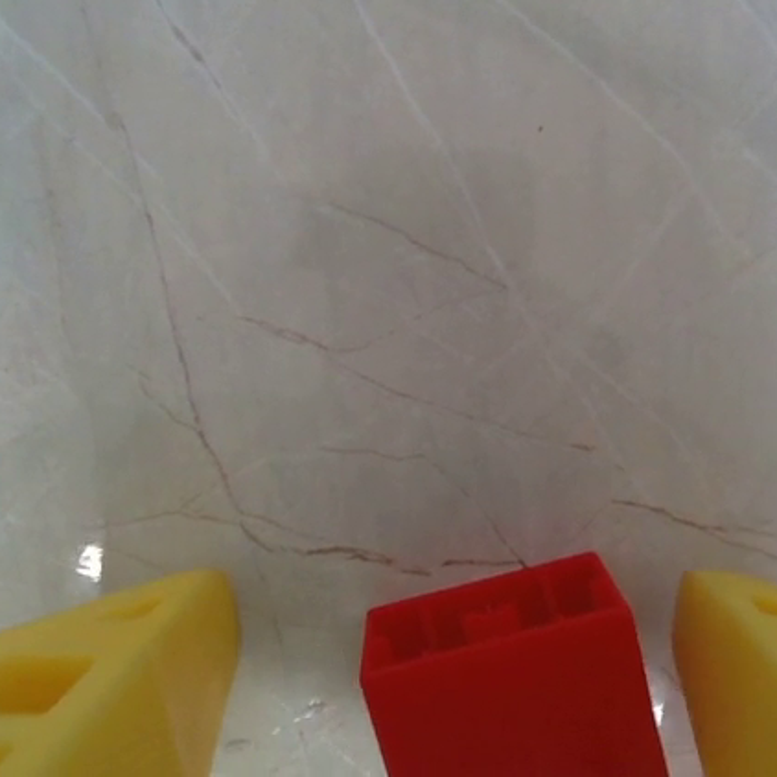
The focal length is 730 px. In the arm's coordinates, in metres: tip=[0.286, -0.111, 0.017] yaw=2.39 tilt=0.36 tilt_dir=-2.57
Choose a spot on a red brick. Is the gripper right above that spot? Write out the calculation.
Red brick: at (514, 678)
Spot straight below the gripper: (454, 610)
Offset right in the picture ≈ 0.005 m
Offset up in the picture ≈ 0.001 m
Picture right, in the arm's axes = (cos(yaw), sin(yaw)) = (cos(2.39), sin(2.39)) = (-0.731, 0.683)
Picture up, in the arm's axes = (-sin(yaw), cos(yaw)) = (-0.683, -0.731)
Move = offset right * picture right + offset up * picture up = 0.005 * (-0.731, 0.683) + 0.001 * (-0.683, -0.731) = (-0.004, 0.003) m
Goal = tip + move = (0.286, -0.111) + (-0.004, 0.003) = (0.282, -0.108) m
Distance to move = sqrt((-0.004)^2 + 0.003^2) = 0.005 m
Lined up (within 0.02 m)? 0.005 < 0.02, so yes
